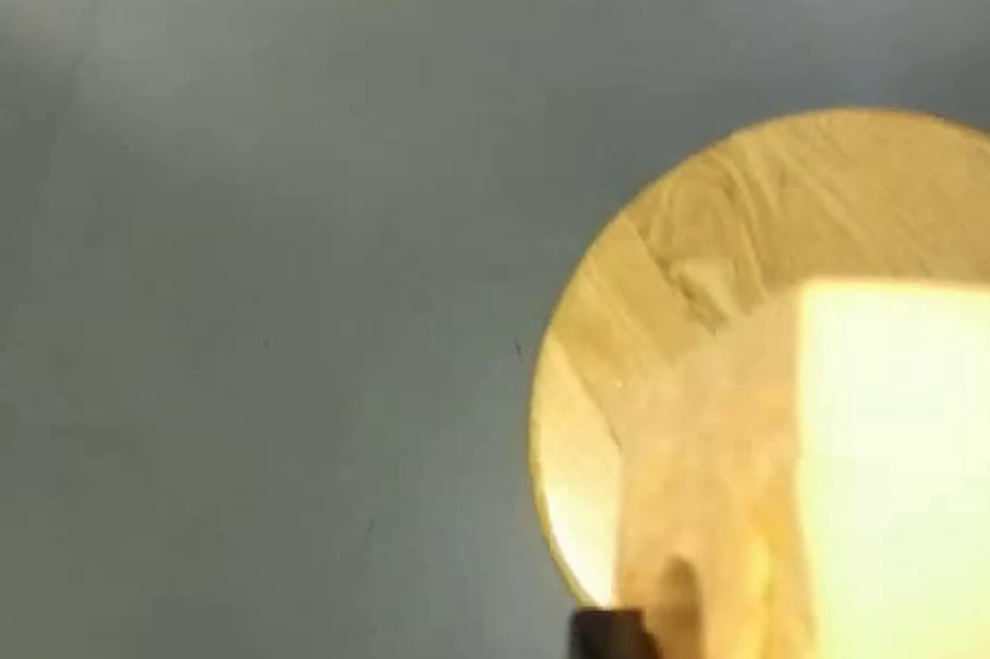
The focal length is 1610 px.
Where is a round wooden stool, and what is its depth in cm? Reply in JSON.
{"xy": [859, 191], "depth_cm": 87.7}
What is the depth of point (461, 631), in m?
1.705
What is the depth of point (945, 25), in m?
1.549
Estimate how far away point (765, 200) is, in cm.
90.1
